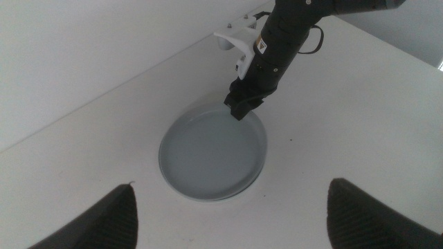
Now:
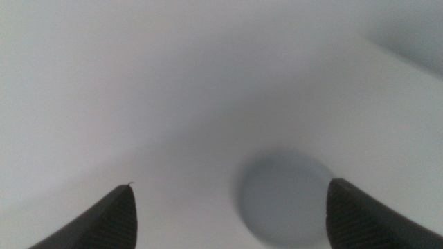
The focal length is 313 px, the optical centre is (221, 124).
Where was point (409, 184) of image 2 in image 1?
[333, 135]
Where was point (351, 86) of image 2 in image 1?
hidden
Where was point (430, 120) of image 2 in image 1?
[351, 72]
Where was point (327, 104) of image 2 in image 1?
hidden
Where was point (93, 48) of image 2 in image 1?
out of view
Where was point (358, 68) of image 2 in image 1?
hidden
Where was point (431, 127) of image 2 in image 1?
[352, 79]
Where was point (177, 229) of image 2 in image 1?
hidden
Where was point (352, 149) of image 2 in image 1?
[283, 106]
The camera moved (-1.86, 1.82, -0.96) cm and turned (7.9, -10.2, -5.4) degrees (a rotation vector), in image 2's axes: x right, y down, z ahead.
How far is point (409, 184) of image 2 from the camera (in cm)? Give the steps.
In image 1: (333, 135)
Lens distortion: small
With the camera's turn undone = (333, 135) rotated by (-7.9, 10.2, 5.4) degrees = (400, 196)
Disparity in y = 196 - 184 = 12 px
Pixels from centre = 196 - 124 = 72 px
Depth = (focal length * move down - pixels from centre * move ahead) / disparity = (313 * 1.82 - 72 * (-0.96)) / 12 = (569.66 - (-69.12)) / 12 = 638.78 / 12 = 53.2 cm
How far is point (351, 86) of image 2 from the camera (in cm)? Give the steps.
In image 1: hidden, so can't triangulate
Estimated depth ~ 73.2 cm
